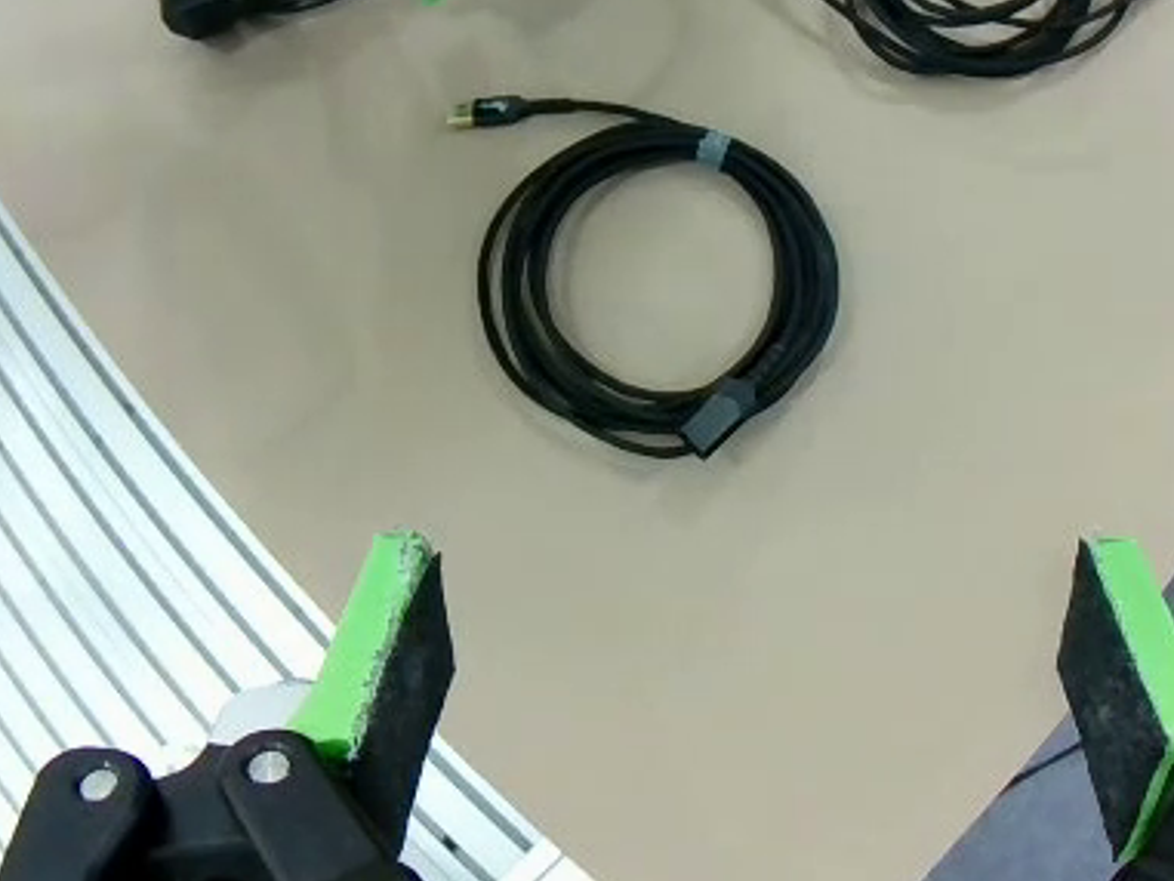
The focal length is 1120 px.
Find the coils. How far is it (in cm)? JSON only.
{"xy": [660, 269], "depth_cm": 47.7}
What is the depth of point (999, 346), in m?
0.46
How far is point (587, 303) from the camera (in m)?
0.47
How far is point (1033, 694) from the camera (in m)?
0.42
